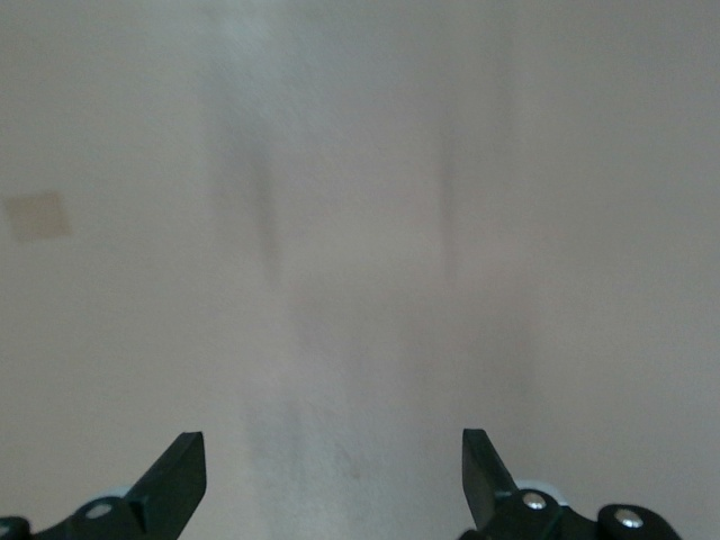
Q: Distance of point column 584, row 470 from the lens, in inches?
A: approximately 10 inches
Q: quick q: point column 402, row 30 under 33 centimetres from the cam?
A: yes
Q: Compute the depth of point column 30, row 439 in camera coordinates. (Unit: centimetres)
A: approximately 24 centimetres
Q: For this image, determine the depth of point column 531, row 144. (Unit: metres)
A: approximately 0.23 metres
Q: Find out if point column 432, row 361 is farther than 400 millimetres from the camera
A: no
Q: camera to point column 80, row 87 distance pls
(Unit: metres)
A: approximately 0.22 metres
